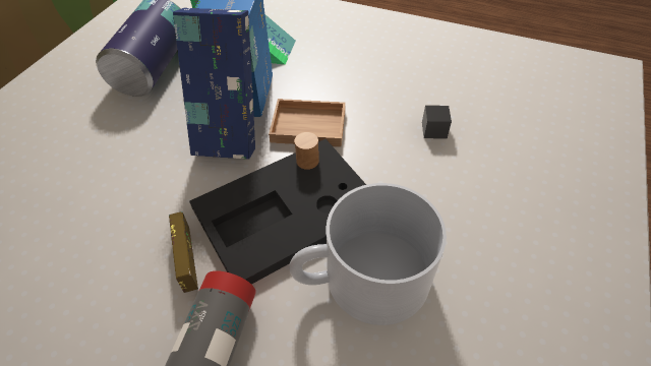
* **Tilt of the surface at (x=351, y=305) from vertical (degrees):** 0°
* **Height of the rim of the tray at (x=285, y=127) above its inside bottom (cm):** 1.1cm
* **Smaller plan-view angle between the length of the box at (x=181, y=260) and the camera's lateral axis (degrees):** 73°
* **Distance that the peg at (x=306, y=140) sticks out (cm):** 2.9cm
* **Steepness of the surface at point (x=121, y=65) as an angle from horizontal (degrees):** 90°
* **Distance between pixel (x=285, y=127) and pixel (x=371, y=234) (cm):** 16.7cm
